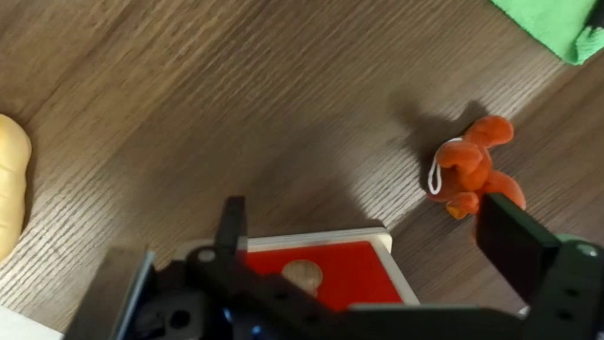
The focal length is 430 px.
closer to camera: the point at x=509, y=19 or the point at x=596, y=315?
It looks like the point at x=596, y=315 is nearer.
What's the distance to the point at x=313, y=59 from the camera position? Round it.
Approximately 0.24 meters.
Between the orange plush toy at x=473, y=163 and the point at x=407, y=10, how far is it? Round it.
approx 0.09 meters
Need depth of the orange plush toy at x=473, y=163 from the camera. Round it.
Maybe 0.24 meters.
